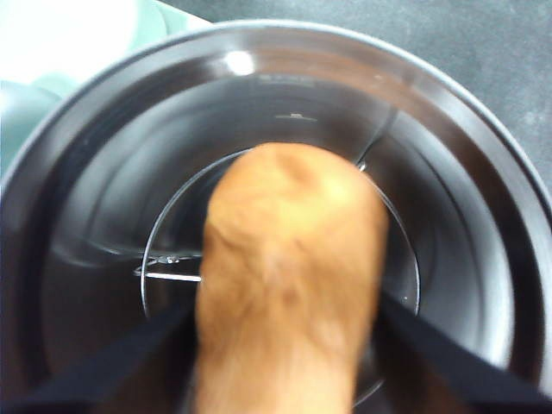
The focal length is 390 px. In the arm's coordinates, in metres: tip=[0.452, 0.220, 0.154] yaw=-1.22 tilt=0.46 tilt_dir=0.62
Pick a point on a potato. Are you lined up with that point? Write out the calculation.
Potato: at (289, 276)
Spot straight below the gripper: (286, 299)
Error right in the image: about 0.004 m
Error up in the image: about 0.012 m
Image right, in the arm's axes = (cos(yaw), sin(yaw)) = (cos(-1.22), sin(-1.22)) = (0.344, -0.939)
Image up, in the arm's axes = (-sin(yaw), cos(yaw)) = (0.939, 0.344)
Move = error right * image right + error up * image up = 0.004 * (0.344, -0.939) + 0.012 * (0.939, 0.344) = (0.013, 0.000) m
New position = tip + move = (0.452, 0.220) + (0.013, 0.000) = (0.465, 0.220) m
Distance to move = sqrt(0.013^2 + 0.000^2) = 0.013 m
Lined up (within 0.02 m)? 0.013 < 0.02, so yes
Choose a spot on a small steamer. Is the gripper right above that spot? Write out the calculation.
Small steamer: at (483, 216)
Spot straight below the gripper: (286, 299)
Error right in the image: about 0.055 m
Error up in the image: about 0.027 m
Image right, in the arm's axes = (cos(yaw), sin(yaw)) = (cos(-1.22), sin(-1.22)) = (0.344, -0.939)
Image up, in the arm's axes = (-sin(yaw), cos(yaw)) = (0.939, 0.344)
Move = error right * image right + error up * image up = 0.055 * (0.344, -0.939) + 0.027 * (0.939, 0.344) = (0.044, -0.042) m
New position = tip + move = (0.452, 0.220) + (0.044, -0.042) = (0.496, 0.178) m
Distance to move = sqrt(0.044^2 + (-0.042)^2) = 0.061 m
Lined up (within 0.02 m)? 0.061 >= 0.02, so no
